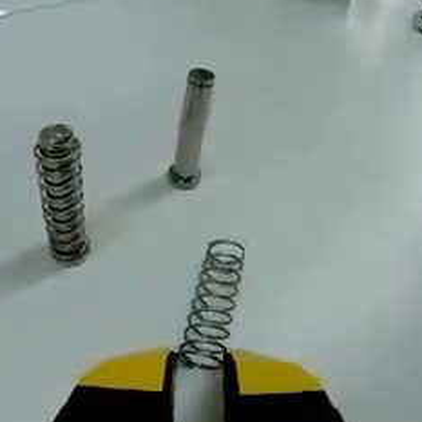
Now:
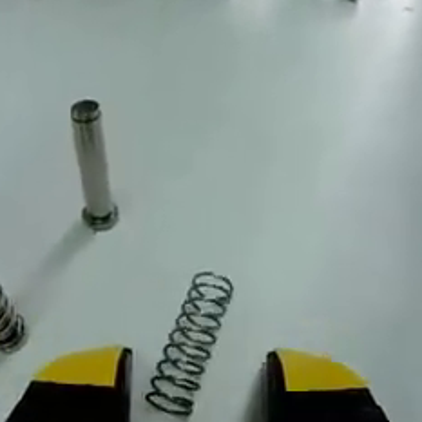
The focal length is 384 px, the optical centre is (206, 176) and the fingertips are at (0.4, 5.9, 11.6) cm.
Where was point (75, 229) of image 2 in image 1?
[157, 180]
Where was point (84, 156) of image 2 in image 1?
[187, 119]
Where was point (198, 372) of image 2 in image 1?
[222, 334]
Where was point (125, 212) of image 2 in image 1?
[207, 180]
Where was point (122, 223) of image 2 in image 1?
[202, 188]
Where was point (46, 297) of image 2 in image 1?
[116, 229]
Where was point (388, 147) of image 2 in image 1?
out of view
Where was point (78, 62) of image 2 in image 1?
[190, 42]
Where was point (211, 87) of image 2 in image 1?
[309, 96]
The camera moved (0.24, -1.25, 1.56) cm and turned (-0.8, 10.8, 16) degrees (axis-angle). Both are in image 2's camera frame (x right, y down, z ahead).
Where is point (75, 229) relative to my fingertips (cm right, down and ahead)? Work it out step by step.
Match in image 1: (157, 180)
Lens distortion: too large to triangulate
Depth: about 16.3 cm
Right of the camera: about -5.8 cm
Down from the camera: about 2.4 cm
From the fingertips = (right, down, depth) - fingertips = (-5.8, 2.4, 16.3) - (0.4, 5.9, 11.6) = (-6.2, -3.5, 4.7) cm
Would the fingertips close on that exact spot? no
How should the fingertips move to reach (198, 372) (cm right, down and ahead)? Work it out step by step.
Match in image 1: (222, 334)
Lens distortion: too large to triangulate
Depth: about 11.8 cm
Right of the camera: about -0.2 cm
Down from the camera: about 6.7 cm
From the fingertips = (right, down, depth) - fingertips = (-0.2, 6.7, 11.8) - (0.4, 5.9, 11.6) = (-0.6, 0.8, 0.2) cm
Would the fingertips close on that exact spot? yes
